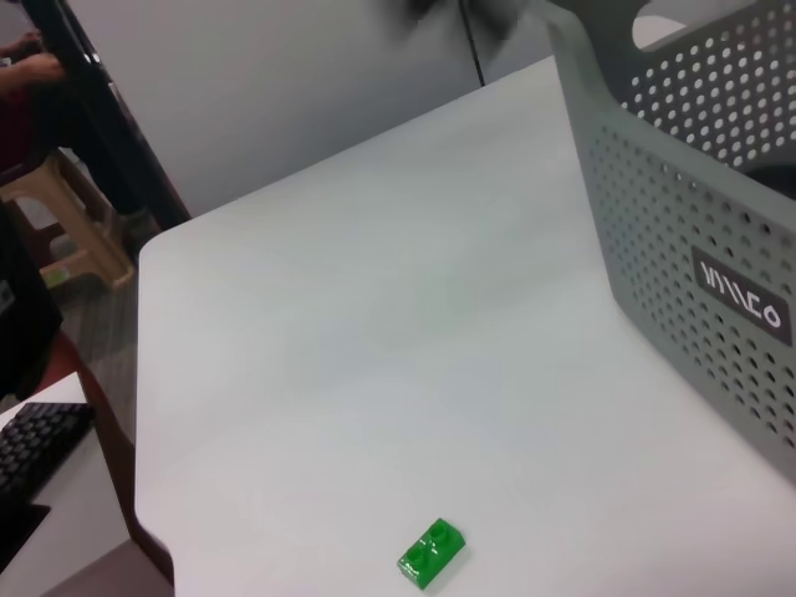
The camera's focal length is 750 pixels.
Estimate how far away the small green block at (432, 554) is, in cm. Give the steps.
Physical size ≈ 1.7 cm
Opposite edges: (418, 540), (444, 565)
Size in pixels = √((444 − 418)² + (565 − 540)²) = 36 px
Depth = focal length × physical size / size in pixels = 750 × 1.7 / 36 = 35.4 cm
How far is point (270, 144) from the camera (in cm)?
87.2
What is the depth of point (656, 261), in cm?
36.1
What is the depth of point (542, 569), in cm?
35.4
